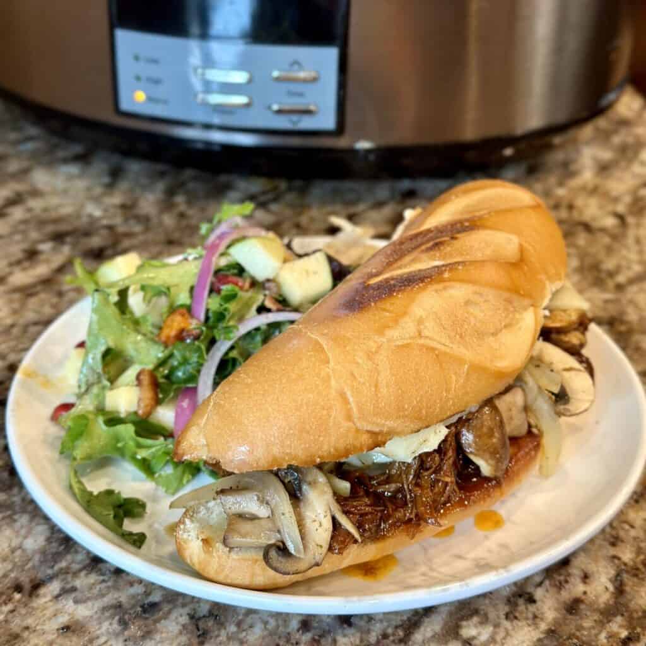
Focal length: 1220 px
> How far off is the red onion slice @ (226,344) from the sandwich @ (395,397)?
Taking depth into account, the sandwich @ (395,397) and the red onion slice @ (226,344) are 3.9 inches apart.
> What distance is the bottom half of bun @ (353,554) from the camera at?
From where the picture was taken, the bottom half of bun @ (353,554) is about 15.9 inches away.
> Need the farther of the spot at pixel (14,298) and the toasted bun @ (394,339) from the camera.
Ranking the spot at pixel (14,298) and the toasted bun @ (394,339) by depth, the farther comes out as the spot at pixel (14,298).
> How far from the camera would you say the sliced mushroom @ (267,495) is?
The camera is separated from the sliced mushroom @ (267,495) by 15.6 inches.
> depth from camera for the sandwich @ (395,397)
The camera is separated from the sandwich @ (395,397) by 15.8 inches.
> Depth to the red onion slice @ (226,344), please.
The z-distance from the camera to the red onion slice @ (226,344) is 18.8 inches.
